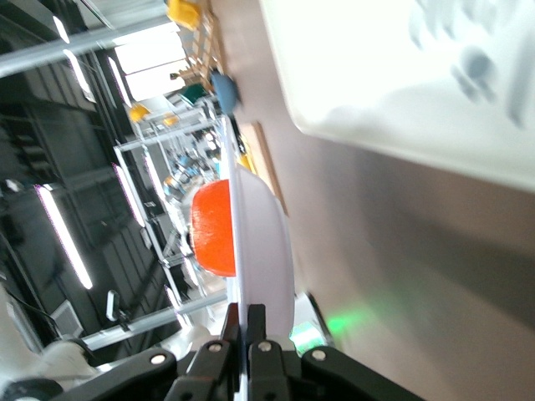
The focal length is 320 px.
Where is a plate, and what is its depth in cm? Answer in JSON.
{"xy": [266, 250], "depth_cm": 16.2}
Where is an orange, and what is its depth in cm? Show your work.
Pixel: (212, 226)
Edge pixels: (208, 183), (214, 274)
Apparent size = √((214 − 208)² + (274 − 183)²) = 91 px
Actual size ≈ 6.3 cm
Distance from the camera = focal length × actual size ÷ apparent size = 320 × 6.3 ÷ 91 = 22.2 cm
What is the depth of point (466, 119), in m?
0.143
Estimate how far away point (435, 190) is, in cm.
18.7
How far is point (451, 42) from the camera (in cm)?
13.7
